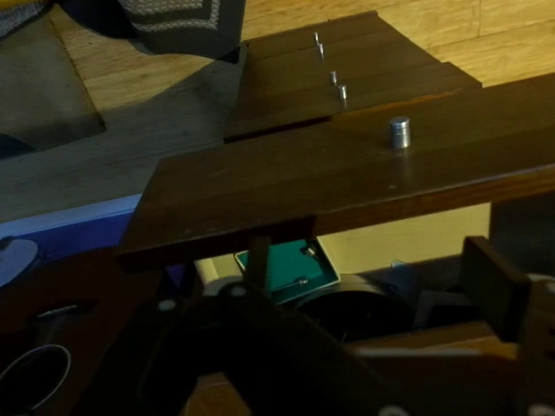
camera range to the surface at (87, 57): 1226 mm.
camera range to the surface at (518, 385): 75 mm.
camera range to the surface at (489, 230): 334 mm.
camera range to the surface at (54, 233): 1483 mm.
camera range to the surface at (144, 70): 1251 mm.
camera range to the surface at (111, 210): 1495 mm.
